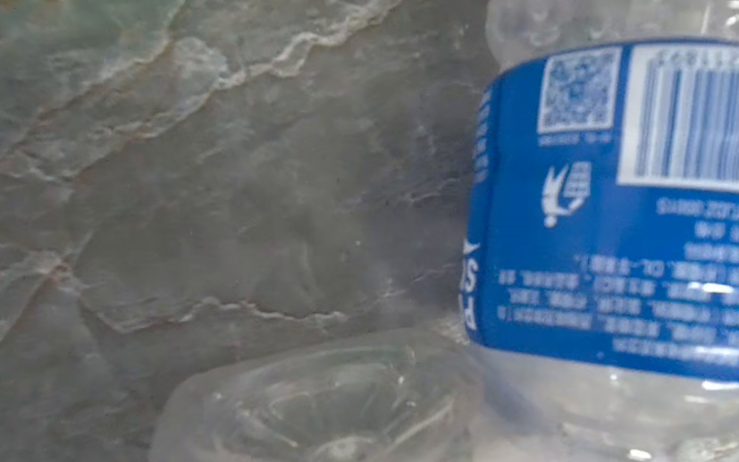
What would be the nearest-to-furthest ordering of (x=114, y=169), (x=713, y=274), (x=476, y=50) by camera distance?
(x=713, y=274) → (x=114, y=169) → (x=476, y=50)

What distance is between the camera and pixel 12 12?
11.6cm

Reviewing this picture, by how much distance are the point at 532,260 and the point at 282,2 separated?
7.4cm

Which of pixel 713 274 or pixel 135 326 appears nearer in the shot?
pixel 713 274

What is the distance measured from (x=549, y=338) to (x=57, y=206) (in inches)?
3.68

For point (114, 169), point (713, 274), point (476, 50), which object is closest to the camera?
point (713, 274)

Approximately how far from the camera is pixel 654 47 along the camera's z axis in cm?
8.8

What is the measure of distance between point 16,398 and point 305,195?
0.226 feet

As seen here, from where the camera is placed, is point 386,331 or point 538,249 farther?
point 386,331

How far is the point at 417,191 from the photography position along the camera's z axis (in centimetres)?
13.9

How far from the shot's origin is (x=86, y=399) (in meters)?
0.118

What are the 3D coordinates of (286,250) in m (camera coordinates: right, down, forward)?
(-0.018, 0.005, 0.131)

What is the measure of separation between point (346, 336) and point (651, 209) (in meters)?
0.070

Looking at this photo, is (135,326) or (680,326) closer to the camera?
(680,326)

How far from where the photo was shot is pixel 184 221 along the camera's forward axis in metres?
0.124

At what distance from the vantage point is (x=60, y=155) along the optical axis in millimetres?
118

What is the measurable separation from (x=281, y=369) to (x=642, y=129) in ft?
0.270

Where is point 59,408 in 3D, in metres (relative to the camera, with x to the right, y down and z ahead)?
(-0.062, 0.033, 0.117)

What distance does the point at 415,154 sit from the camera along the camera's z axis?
5.49 inches

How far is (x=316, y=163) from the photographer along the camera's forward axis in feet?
0.435

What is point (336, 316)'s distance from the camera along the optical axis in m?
0.134

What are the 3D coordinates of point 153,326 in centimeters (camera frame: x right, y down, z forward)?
(-4.4, 1.9, 12.2)
